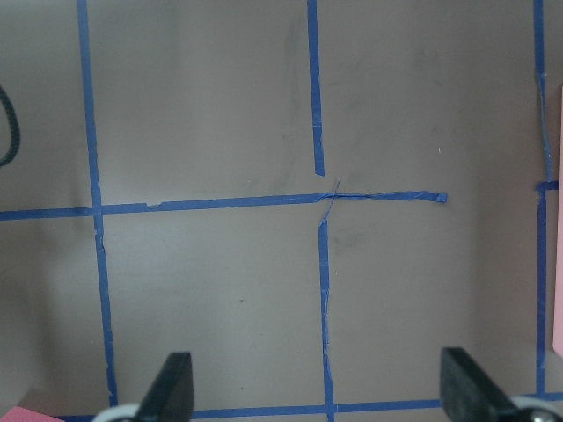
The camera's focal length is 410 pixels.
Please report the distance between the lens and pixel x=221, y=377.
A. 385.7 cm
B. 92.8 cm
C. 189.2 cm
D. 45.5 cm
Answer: D.
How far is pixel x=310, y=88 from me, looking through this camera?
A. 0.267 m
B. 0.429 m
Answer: B.
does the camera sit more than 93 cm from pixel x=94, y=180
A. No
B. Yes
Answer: A.
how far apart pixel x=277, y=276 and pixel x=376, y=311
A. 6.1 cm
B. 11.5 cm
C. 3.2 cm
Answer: B.
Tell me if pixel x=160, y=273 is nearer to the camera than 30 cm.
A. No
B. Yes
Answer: A.
